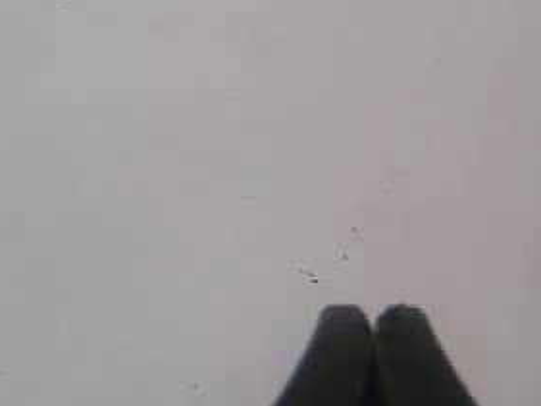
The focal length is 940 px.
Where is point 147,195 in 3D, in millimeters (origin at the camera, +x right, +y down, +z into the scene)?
(-45, -3, 355)

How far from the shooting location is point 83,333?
12.06 inches

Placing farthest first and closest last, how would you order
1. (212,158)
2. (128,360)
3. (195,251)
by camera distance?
1. (212,158)
2. (195,251)
3. (128,360)

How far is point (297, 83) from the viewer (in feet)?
1.361

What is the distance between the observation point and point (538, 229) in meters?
0.355

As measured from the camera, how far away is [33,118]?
1.259ft

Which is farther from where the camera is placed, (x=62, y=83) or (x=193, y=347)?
(x=62, y=83)

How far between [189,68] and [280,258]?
121 mm

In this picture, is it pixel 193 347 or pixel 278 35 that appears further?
pixel 278 35

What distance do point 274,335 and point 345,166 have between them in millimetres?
91

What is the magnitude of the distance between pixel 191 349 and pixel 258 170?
0.294 ft

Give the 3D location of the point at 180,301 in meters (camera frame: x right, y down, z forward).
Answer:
(-0.029, 0.032, 0.318)

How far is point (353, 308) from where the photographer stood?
1.040 feet

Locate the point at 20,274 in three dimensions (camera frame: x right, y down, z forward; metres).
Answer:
(-0.081, 0.023, 0.323)

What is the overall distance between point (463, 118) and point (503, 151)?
0.084 ft

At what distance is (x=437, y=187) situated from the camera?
0.369 m

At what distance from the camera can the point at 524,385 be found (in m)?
0.301

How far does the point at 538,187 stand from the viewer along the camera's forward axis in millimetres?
373

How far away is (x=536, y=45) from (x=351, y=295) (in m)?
0.198

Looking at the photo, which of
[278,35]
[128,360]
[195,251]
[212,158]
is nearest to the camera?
[128,360]

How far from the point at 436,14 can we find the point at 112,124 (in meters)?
0.180

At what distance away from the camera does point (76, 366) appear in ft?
0.974
